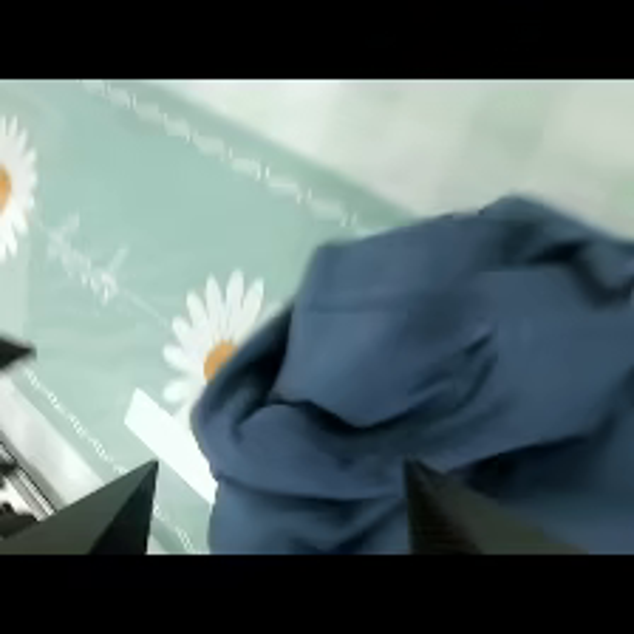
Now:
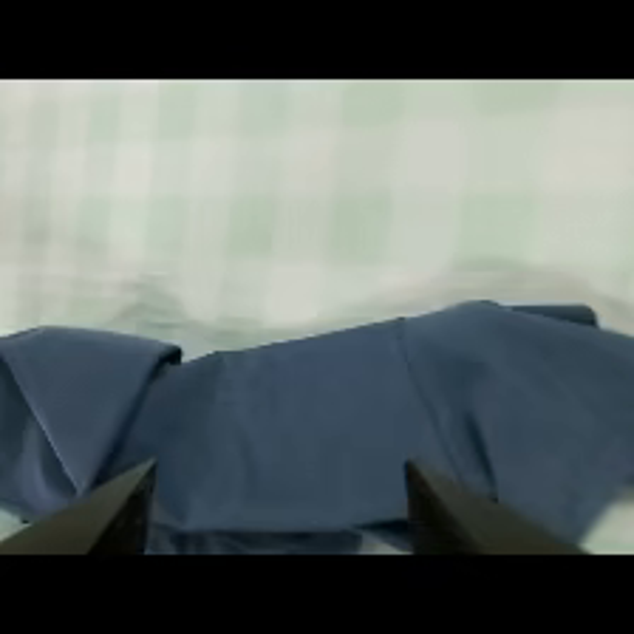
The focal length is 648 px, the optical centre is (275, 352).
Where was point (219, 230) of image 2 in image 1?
out of view
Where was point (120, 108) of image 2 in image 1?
out of view
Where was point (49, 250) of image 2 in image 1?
out of view
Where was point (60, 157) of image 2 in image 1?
out of view
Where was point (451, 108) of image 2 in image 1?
out of view
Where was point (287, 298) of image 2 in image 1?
out of view
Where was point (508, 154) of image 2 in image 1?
out of view
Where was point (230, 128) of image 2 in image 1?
out of view
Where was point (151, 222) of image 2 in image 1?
out of view
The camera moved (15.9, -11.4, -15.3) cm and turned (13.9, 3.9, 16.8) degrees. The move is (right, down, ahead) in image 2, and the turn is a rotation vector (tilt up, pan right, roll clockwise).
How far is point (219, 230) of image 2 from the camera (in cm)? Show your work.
Match in image 1: out of view, so can't triangulate
Depth ~ 42.7 cm
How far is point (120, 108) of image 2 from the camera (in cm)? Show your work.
Match in image 1: out of view, so can't triangulate
Depth ~ 47.6 cm
